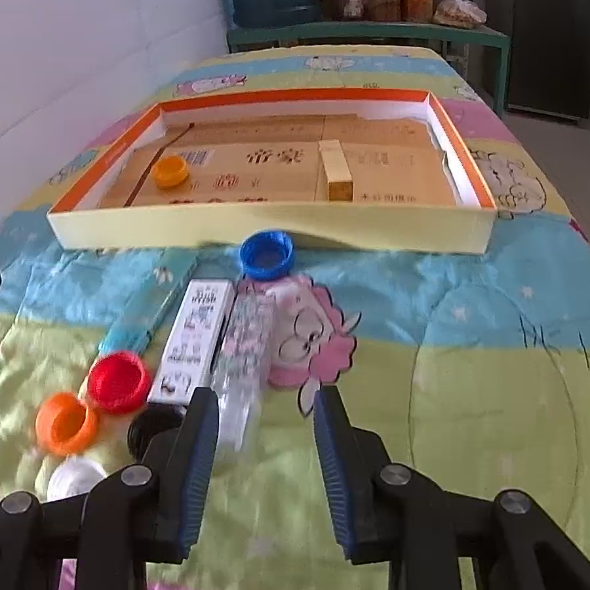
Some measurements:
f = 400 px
If a horizontal line swept up the image from its bottom edge, which would it touch first, the blue cap at (267, 254) or the orange cap at (67, 426)?

The orange cap.

To approach the orange cap at (67, 426) from the side facing the blue cap at (267, 254), do I come in from the right or left, in the camera view?

Right.

